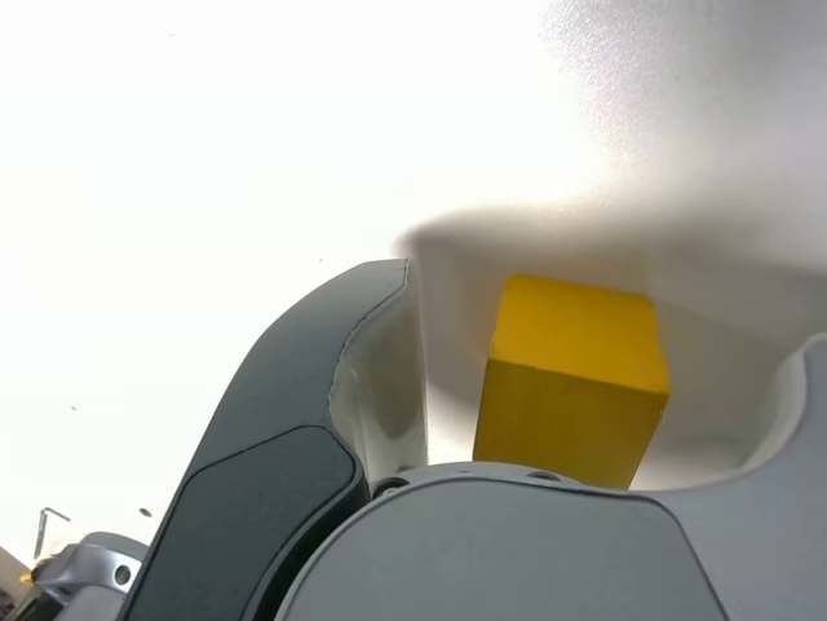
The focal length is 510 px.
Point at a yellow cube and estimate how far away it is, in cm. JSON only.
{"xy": [575, 377], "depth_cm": 11.1}
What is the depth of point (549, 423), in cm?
11.8
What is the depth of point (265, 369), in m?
0.086
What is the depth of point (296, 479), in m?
0.067
